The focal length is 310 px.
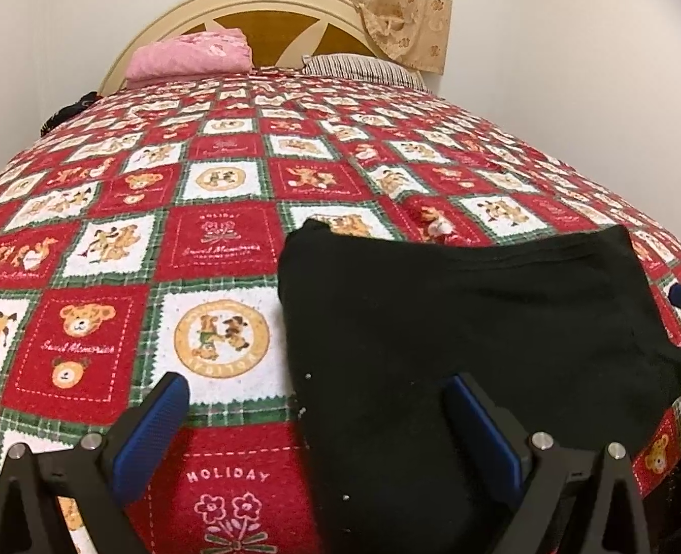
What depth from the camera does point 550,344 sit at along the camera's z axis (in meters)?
0.133

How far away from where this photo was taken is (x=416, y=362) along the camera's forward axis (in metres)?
0.117

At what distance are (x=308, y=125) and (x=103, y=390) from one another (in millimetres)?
467

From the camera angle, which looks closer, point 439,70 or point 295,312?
point 295,312

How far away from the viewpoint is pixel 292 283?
14.0 cm

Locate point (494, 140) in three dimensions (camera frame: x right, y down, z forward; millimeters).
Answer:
(405, -353, 678)

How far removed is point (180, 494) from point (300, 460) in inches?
2.06

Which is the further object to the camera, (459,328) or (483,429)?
(459,328)

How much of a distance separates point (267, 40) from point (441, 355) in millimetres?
1800

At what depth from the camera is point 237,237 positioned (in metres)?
0.218

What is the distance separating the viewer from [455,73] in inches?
65.55

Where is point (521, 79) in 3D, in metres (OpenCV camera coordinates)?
(1.255, -1.328, 1.518)

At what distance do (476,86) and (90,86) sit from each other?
248.8cm

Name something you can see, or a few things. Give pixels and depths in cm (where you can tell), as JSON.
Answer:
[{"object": "pink folded cloth", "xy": [193, 56], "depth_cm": 96.3}, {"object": "headboard", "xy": [274, 5]}, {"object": "black pants", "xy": [467, 345], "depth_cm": 12.8}, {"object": "striped pillow", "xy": [360, 68], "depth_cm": 126.4}]

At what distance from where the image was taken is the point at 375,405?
0.102m

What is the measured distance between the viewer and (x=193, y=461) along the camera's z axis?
0.328 feet

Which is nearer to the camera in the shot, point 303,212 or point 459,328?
point 459,328

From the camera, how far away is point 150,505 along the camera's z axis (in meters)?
0.080
